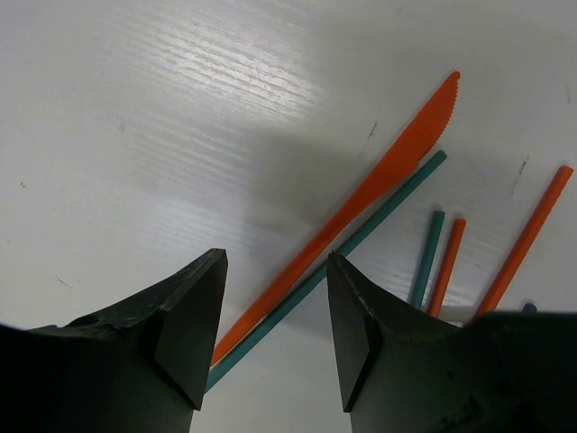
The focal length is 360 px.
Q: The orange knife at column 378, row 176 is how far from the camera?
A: 6.0 inches from the camera.
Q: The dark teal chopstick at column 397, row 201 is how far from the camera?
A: 6.1 inches from the camera.
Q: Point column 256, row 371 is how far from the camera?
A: 8.0 inches from the camera.
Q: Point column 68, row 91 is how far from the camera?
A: 6.2 inches from the camera.
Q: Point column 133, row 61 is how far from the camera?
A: 5.9 inches from the camera.
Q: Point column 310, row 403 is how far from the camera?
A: 8.2 inches from the camera.
